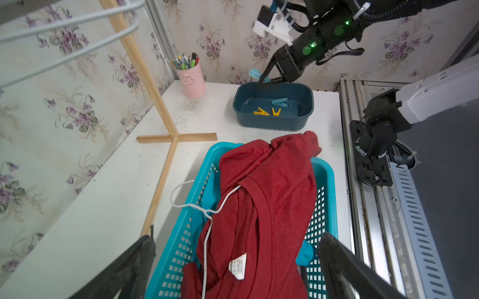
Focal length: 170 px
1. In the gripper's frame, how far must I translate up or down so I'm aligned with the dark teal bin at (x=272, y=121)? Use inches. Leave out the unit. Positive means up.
-3.0
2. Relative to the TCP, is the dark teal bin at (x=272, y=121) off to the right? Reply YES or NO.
YES.
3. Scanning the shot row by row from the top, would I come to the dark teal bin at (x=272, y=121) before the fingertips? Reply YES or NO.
YES.
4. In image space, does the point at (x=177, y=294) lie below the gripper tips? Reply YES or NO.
YES.
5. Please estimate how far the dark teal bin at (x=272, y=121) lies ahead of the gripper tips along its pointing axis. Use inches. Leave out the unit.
16.7
